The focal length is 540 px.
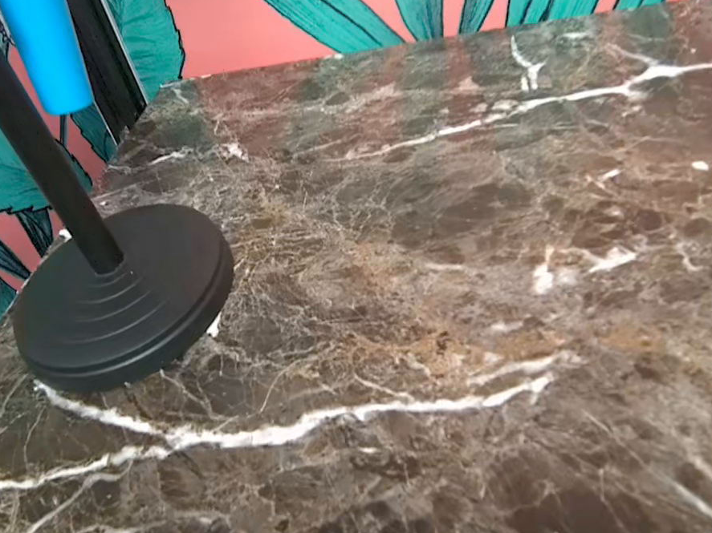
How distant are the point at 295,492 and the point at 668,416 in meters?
0.127

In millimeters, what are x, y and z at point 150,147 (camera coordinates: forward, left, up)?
(387, 151, 80)

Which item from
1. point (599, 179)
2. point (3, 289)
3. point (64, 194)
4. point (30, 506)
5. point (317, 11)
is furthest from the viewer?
point (317, 11)

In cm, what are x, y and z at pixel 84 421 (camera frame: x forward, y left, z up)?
(22.3, 11.9, -6.3)

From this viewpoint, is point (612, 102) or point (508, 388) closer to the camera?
point (508, 388)

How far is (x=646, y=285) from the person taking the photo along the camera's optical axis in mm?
227

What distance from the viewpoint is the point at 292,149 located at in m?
0.348

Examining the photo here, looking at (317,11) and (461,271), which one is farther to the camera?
(317,11)

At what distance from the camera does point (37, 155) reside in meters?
0.216

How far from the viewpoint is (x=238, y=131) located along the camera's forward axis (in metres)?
0.380

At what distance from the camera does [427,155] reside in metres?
0.317

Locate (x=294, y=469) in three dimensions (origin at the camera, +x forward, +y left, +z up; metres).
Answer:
(0.193, 0.023, -0.070)

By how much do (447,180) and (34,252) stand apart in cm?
30.6

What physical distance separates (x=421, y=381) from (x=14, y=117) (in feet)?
0.612

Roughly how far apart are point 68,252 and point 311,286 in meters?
0.136

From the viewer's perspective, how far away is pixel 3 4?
0.198 m

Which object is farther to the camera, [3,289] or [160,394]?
[3,289]

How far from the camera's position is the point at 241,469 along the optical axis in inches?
7.71

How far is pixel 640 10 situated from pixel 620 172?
168 millimetres

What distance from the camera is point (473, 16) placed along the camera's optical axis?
41.8cm

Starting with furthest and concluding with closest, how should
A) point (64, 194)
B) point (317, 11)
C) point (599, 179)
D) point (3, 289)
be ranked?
1. point (317, 11)
2. point (3, 289)
3. point (599, 179)
4. point (64, 194)

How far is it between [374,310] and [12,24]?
17.9 centimetres

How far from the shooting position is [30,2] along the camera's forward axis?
200 millimetres
